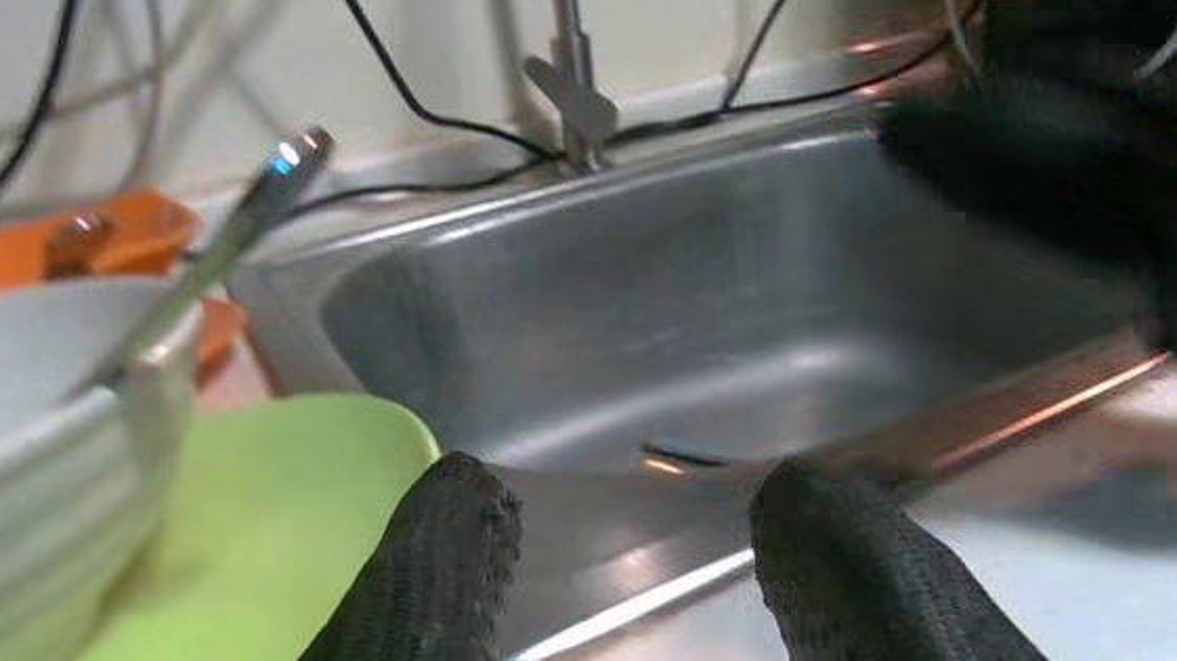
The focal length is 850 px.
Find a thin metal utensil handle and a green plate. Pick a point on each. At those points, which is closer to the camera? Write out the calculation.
Thin metal utensil handle: at (313, 141), depth ≈ 15.2 cm
Green plate: at (210, 609), depth ≈ 19.2 cm
Depths: 15.2 < 19.2
Closer: thin metal utensil handle
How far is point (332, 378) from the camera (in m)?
0.35
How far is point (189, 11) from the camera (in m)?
0.52
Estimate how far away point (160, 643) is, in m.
0.18
